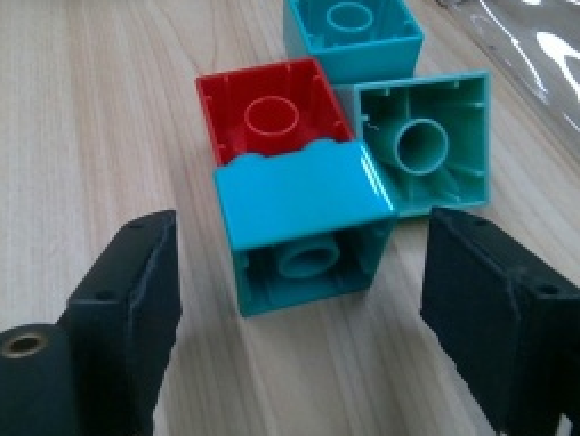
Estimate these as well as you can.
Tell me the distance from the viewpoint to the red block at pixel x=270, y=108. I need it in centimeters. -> 12
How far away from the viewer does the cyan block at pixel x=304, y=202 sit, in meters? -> 0.09
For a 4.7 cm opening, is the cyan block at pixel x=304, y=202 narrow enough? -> yes
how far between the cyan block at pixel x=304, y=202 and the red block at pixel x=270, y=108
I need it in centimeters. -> 4
